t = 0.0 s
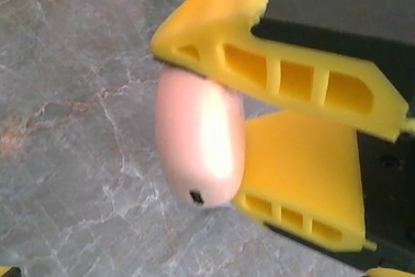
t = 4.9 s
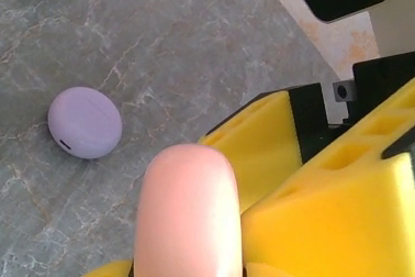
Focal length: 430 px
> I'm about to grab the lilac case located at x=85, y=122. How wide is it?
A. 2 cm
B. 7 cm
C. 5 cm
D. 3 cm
C
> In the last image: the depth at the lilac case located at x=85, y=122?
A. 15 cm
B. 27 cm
B
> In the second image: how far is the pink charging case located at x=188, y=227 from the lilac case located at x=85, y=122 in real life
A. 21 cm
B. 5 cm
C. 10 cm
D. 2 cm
A
